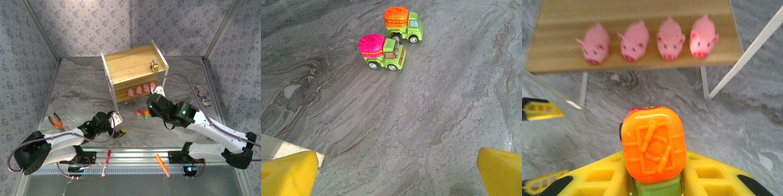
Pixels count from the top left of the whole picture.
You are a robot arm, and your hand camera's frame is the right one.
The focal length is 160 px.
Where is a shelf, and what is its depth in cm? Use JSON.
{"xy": [636, 12], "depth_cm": 23.6}
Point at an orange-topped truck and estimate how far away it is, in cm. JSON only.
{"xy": [655, 148], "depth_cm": 6.5}
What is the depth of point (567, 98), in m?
0.295
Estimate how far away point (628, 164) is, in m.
0.065
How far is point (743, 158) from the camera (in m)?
0.313
